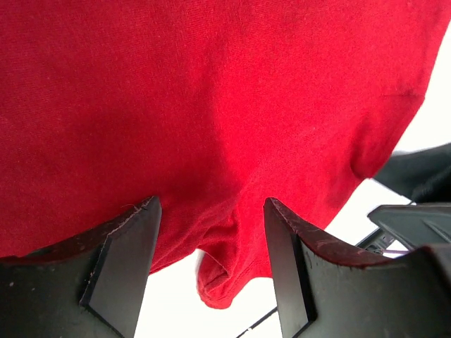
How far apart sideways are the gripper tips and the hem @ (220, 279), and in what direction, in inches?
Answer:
Approximately 0.2 inches right.
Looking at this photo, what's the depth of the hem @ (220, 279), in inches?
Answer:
The depth is 8.0 inches.
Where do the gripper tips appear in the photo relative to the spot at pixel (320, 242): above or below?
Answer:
The gripper tips appear above the spot at pixel (320, 242) in the photo.
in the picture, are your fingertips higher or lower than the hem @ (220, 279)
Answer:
The fingertips are higher in the picture.
